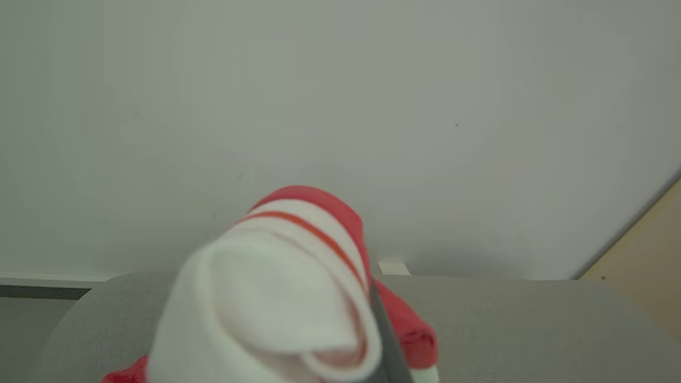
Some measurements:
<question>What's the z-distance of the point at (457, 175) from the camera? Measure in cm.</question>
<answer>58.3 cm.</answer>
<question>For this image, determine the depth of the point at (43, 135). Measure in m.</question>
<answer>0.418 m.</answer>
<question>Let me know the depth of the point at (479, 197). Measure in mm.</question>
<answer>621 mm.</answer>
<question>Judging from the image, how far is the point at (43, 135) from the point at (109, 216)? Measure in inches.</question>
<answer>5.8 in.</answer>
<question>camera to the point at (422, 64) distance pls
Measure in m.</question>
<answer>0.468 m.</answer>
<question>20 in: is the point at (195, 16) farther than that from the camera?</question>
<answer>No.</answer>
